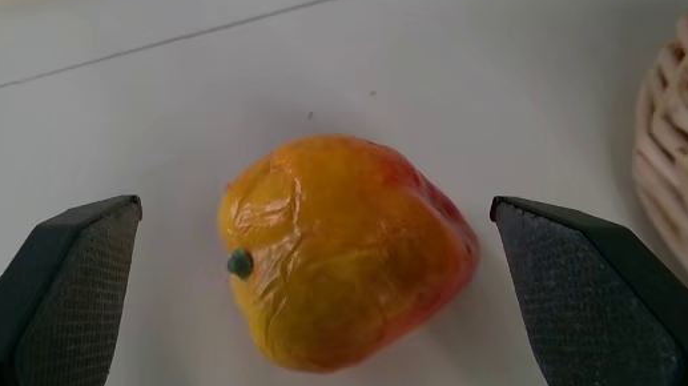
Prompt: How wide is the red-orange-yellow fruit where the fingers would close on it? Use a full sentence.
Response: The true width of the red-orange-yellow fruit is 5.7 cm.

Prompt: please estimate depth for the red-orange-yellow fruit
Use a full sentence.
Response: The camera sees the red-orange-yellow fruit at a depth of 11.4 cm.

